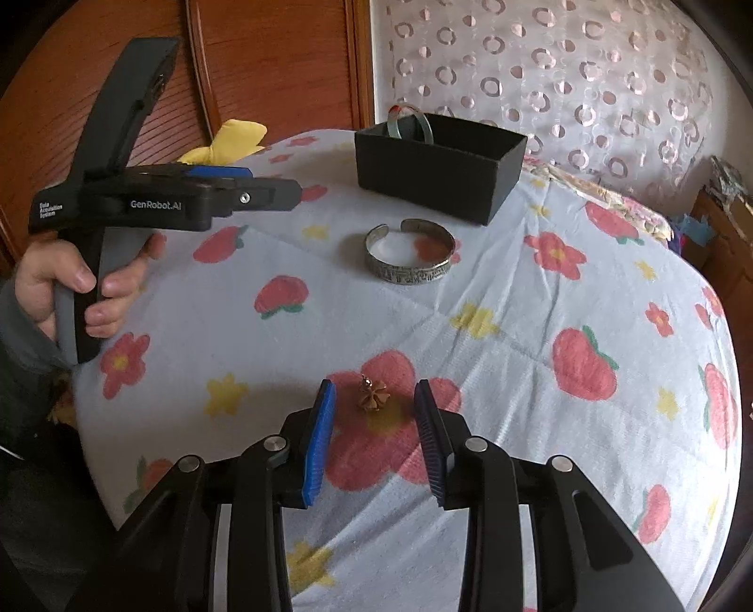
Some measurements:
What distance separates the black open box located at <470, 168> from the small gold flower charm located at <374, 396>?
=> 16.5 centimetres.
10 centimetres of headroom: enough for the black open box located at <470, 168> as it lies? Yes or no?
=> Yes.
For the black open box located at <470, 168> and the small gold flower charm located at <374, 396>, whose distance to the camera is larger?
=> The black open box.
